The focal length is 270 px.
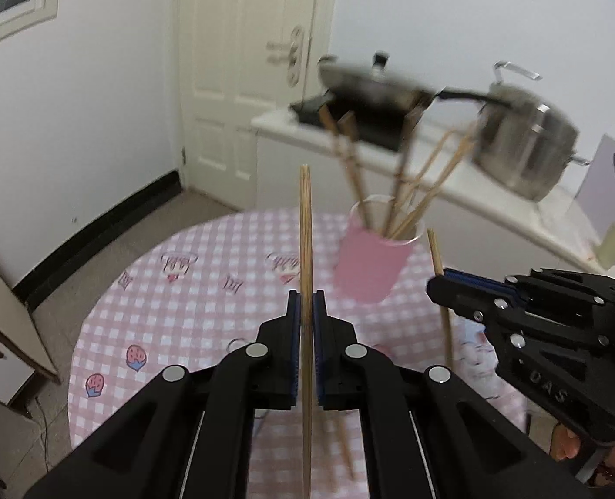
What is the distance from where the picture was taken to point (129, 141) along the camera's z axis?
1.181 m

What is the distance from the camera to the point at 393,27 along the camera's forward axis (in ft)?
2.054

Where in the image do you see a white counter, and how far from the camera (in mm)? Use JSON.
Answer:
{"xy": [500, 198], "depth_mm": 459}

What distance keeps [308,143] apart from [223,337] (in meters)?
0.418

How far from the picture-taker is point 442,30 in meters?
0.556

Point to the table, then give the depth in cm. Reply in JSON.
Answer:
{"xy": [200, 303], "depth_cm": 30.1}

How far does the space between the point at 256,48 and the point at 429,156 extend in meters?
0.870

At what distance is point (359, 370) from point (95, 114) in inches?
60.45

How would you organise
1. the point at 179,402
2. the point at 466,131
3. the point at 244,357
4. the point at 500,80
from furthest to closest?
1. the point at 466,131
2. the point at 500,80
3. the point at 244,357
4. the point at 179,402

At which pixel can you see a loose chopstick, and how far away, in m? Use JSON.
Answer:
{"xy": [343, 442], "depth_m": 0.204}

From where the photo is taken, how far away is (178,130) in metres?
1.385

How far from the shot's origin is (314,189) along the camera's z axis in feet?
1.943

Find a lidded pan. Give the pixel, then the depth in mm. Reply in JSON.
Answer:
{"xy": [374, 85], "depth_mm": 487}

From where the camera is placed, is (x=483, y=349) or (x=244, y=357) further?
(x=483, y=349)

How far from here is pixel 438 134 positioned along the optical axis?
2.296 ft

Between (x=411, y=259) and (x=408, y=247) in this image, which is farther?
(x=411, y=259)

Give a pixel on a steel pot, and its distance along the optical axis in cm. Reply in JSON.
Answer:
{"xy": [527, 147], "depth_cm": 41.3}

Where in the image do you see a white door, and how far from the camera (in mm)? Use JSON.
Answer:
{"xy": [235, 72], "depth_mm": 1007}

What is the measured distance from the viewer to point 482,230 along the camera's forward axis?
1.480ft

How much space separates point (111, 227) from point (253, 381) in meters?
1.687

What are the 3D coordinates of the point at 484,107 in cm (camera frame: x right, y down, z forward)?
(43.8, -34.2, 49.0)

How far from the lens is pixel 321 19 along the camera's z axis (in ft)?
2.310

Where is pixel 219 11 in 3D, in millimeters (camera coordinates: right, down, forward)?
(-406, -1074, 818)
